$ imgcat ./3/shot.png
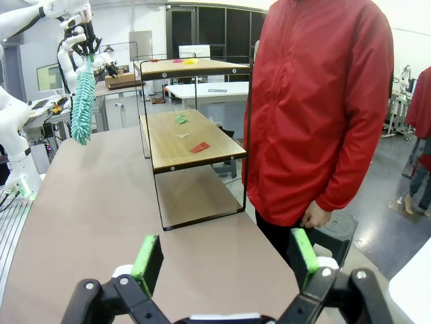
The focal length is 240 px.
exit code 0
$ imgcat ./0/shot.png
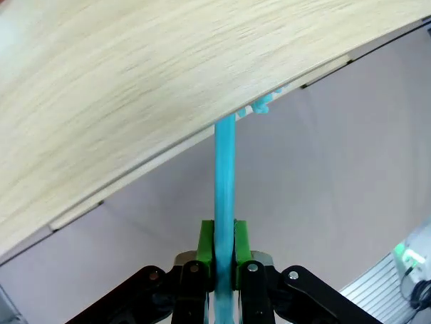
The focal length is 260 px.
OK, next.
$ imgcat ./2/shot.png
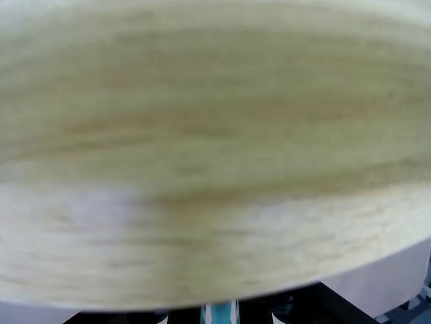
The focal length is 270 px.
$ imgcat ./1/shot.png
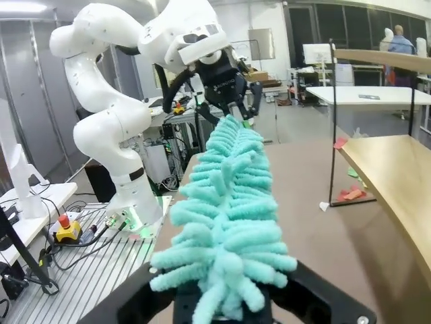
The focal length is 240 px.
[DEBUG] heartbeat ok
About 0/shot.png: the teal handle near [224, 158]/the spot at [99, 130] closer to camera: The spot at [99, 130].
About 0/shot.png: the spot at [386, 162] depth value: 43 cm.
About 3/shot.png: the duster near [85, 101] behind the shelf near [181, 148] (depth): 20 cm.
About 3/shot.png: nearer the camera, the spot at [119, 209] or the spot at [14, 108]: The spot at [119, 209].
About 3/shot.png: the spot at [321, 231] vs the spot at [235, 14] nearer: The spot at [321, 231].
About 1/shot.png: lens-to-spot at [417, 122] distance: 170 cm.
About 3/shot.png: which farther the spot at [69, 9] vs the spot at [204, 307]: The spot at [69, 9].
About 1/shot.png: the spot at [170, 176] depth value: 253 cm.
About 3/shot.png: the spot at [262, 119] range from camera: 61 cm.
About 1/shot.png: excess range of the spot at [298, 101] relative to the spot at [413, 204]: 496 cm.
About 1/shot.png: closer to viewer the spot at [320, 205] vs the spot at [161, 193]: The spot at [320, 205].
